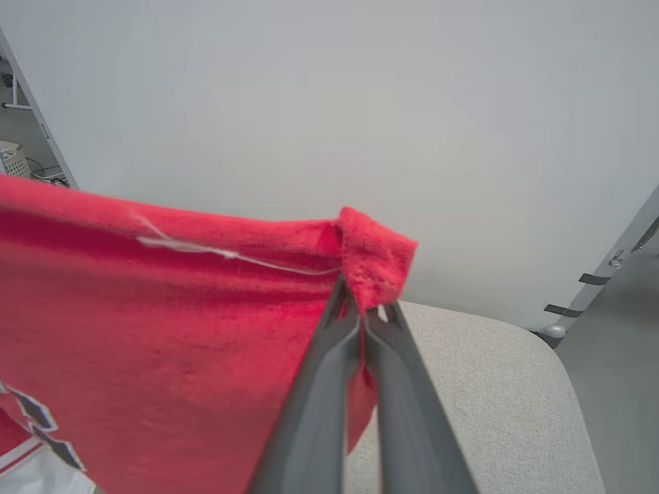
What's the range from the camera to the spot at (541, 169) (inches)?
18.8 inches
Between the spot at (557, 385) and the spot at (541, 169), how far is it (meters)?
0.312 meters
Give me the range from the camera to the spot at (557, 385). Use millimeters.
449 millimeters
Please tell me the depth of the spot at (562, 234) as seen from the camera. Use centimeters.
53.1 centimeters
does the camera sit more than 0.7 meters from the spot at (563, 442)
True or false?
false
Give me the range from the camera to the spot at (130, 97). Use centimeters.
65.3 centimeters
